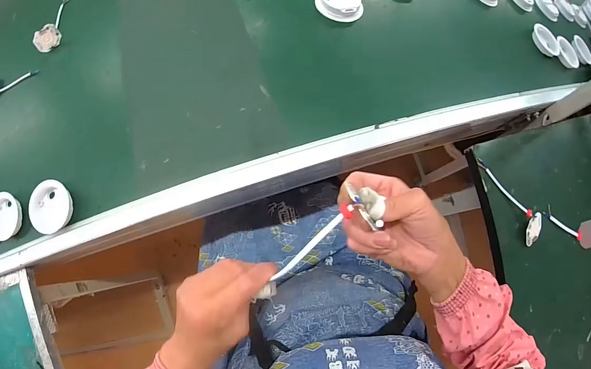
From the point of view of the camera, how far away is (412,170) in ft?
3.61

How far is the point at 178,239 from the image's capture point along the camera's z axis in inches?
41.12

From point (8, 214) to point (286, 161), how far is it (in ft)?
1.34

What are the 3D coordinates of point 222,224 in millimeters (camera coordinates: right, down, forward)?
(-136, 74, 590)

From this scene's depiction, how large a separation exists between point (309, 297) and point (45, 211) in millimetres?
392

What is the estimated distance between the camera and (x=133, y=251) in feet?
3.51

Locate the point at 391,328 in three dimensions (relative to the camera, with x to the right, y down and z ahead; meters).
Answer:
(0.135, 0.184, 0.390)

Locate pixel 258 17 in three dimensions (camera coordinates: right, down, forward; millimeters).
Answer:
(-42, -250, 434)

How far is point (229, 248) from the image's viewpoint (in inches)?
21.91

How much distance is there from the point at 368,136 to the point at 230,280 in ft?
0.80

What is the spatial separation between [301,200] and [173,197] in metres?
0.35

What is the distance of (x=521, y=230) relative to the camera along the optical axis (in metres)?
0.42

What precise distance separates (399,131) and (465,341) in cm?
26.3

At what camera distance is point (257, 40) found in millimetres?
428

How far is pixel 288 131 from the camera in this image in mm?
398

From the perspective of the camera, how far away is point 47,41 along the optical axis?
389mm

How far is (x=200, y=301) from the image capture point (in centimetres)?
24.8
